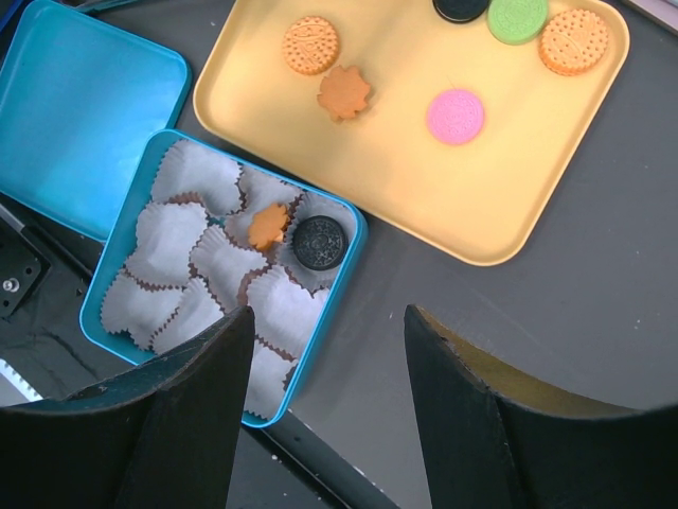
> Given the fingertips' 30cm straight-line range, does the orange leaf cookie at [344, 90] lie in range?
yes
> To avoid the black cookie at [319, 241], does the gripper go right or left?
right
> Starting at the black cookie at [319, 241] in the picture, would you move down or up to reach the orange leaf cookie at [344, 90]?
up
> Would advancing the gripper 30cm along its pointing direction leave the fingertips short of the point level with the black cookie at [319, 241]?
no
